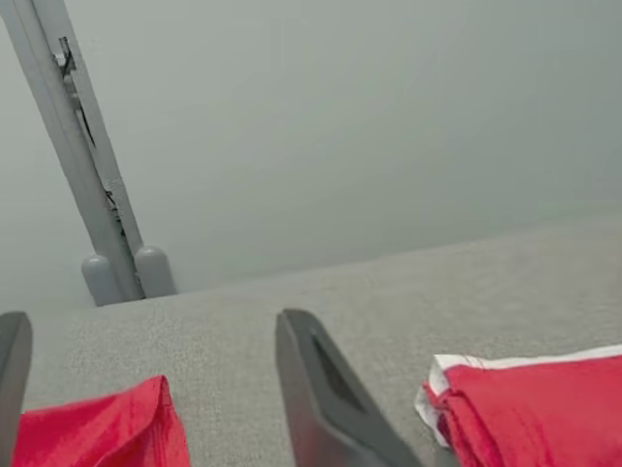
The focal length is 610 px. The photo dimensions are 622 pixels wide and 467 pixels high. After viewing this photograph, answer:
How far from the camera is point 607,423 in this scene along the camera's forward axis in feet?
0.735

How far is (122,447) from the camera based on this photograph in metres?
0.254

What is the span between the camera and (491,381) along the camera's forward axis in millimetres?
250

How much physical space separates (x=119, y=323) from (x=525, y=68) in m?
0.484

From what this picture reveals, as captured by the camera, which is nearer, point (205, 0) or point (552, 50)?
point (205, 0)

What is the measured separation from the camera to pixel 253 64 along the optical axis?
63.2 cm

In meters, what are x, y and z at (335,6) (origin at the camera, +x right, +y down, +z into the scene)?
(0.019, -0.214, 0.617)

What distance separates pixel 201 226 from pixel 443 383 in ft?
1.584

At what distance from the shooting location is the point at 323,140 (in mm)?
681

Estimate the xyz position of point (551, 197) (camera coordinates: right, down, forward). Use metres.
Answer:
(0.249, -0.037, 0.748)

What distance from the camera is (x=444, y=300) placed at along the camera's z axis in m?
0.367

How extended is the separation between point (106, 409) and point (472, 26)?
1.714ft

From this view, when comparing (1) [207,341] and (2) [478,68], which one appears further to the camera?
(2) [478,68]

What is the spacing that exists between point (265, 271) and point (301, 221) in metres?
0.077

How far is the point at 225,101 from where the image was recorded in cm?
64.5

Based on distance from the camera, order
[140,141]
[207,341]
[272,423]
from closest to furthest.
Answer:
[272,423]
[207,341]
[140,141]

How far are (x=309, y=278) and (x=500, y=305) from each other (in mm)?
112

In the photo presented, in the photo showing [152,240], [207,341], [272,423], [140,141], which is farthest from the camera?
[152,240]

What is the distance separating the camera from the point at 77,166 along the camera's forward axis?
66.1 centimetres

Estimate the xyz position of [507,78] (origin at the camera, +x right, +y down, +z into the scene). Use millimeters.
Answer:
(185, -150, 676)

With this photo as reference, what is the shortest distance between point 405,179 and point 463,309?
373 millimetres

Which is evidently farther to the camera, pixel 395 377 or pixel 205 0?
pixel 205 0

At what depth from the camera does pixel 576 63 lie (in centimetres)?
67.8
